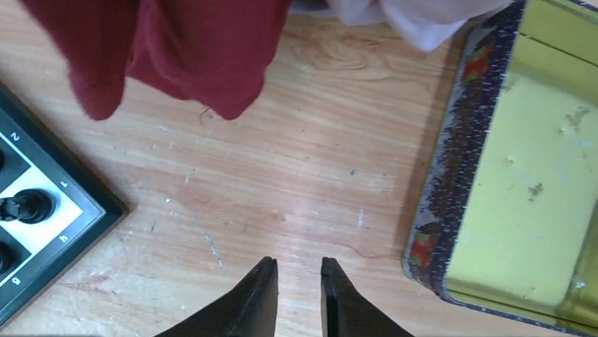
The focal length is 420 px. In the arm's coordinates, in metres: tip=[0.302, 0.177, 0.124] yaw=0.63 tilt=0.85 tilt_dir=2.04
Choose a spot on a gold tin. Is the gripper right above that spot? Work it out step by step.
Gold tin: pixel (581, 167)
Where the gripper would land: (275, 239)
Error right in the picture ≈ 0.209 m
Error up in the picture ≈ 0.047 m
Picture right, in the arm's axes = (cos(yaw), sin(yaw)) = (cos(0.63), sin(0.63)) = (0.808, 0.589)
Picture up, in the arm's axes = (-sin(yaw), cos(yaw)) = (-0.589, 0.808)
Move = error right × picture right + error up × picture up = 0.209 × (0.808, 0.589) + 0.047 × (-0.589, 0.808) = (0.141, 0.161) m
Goal = tip + move = (0.302, 0.177) + (0.141, 0.161) = (0.443, 0.338) m
Distance to move = √(0.141² + 0.161²) = 0.214 m
Lined up (within 0.02 m)? 0.214 ≥ 0.02, so no
